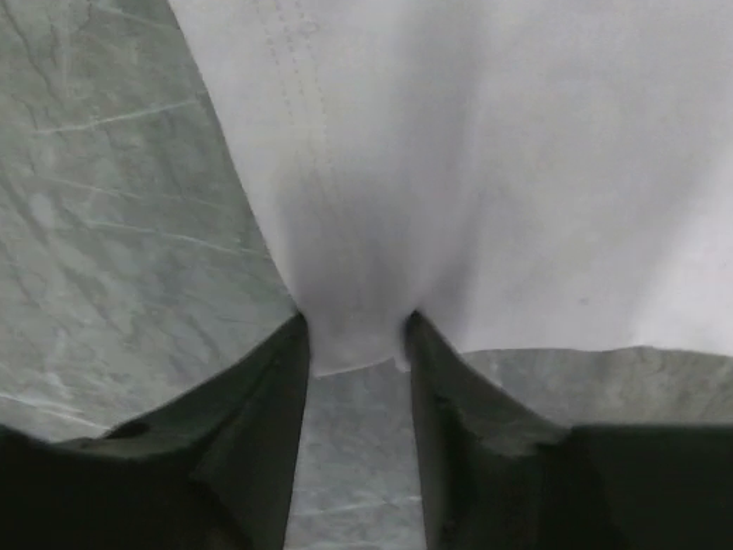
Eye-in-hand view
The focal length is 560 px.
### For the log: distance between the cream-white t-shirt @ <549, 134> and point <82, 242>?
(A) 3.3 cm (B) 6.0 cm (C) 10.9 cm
(C)

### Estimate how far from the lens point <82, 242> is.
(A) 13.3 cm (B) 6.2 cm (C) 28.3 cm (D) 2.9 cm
(A)

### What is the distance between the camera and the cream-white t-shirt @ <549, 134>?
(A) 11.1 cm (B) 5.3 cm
(A)

